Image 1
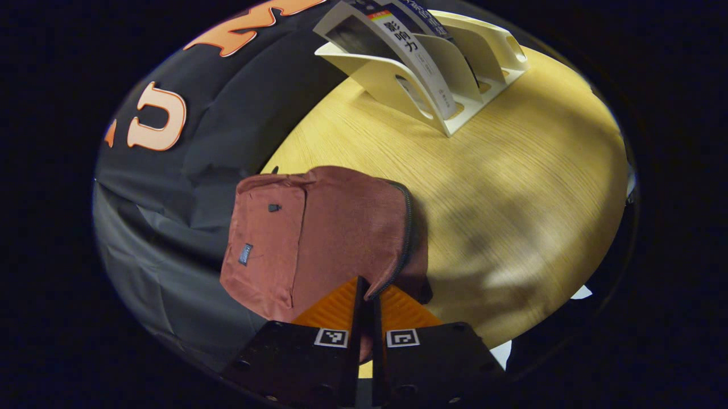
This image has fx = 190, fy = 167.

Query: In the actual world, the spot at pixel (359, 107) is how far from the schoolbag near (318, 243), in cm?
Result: 36.0 cm
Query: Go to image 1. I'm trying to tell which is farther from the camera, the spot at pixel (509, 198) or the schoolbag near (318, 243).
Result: the schoolbag near (318, 243)
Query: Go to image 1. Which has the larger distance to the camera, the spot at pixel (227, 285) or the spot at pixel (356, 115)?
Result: the spot at pixel (356, 115)
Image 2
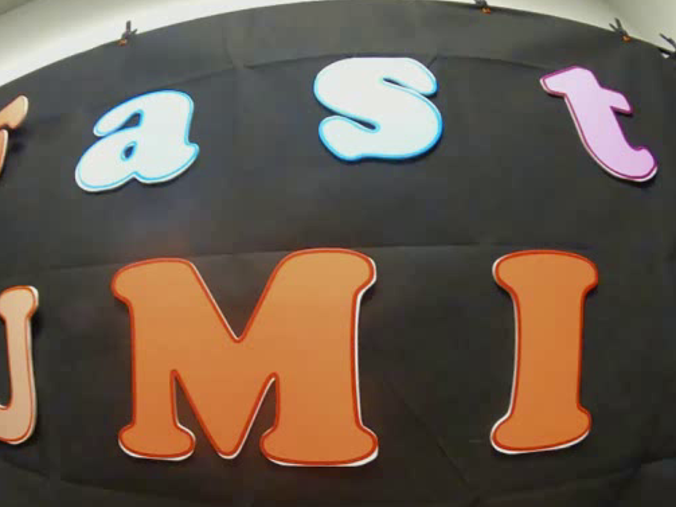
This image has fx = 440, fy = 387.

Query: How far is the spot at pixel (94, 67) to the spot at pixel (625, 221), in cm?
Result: 97.8 cm
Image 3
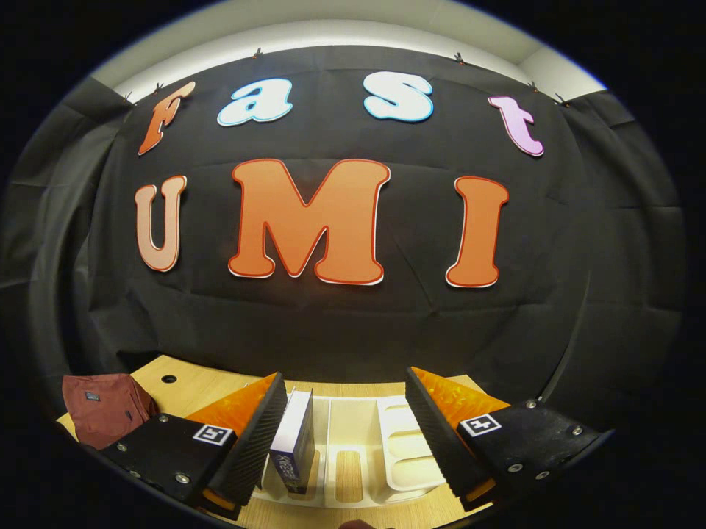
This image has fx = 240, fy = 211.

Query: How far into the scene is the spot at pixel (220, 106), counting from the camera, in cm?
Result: 45.6 cm
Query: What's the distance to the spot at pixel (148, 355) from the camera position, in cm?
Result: 55.4 cm
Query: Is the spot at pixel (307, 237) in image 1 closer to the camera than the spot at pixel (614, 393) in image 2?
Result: yes
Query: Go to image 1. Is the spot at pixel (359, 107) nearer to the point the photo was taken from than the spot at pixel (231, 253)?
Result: no
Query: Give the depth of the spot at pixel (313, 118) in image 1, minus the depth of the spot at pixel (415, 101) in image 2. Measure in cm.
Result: -8.8 cm
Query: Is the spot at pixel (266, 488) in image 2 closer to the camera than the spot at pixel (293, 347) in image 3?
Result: yes
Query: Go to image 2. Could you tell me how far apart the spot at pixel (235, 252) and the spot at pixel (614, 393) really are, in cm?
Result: 53.3 cm
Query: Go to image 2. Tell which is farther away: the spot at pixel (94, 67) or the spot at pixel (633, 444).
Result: the spot at pixel (94, 67)
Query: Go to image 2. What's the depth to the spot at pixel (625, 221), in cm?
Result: 50.5 cm
